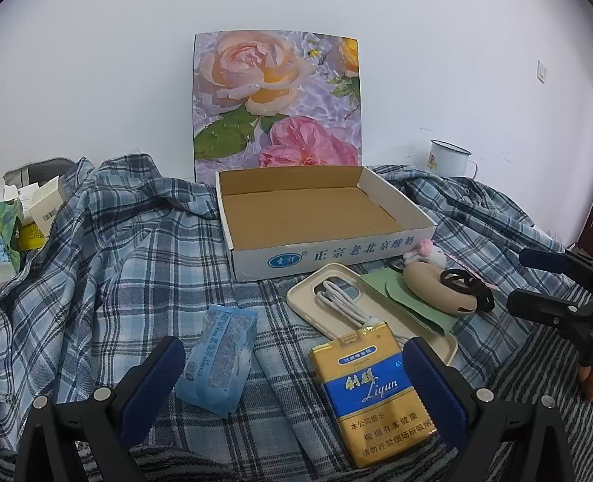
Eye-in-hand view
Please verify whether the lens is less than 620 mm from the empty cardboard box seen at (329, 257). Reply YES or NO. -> YES
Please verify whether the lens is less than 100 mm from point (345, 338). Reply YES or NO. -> NO
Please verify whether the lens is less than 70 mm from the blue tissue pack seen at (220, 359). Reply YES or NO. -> NO
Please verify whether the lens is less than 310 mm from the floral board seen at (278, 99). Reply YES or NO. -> NO
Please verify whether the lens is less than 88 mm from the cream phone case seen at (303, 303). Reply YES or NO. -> NO
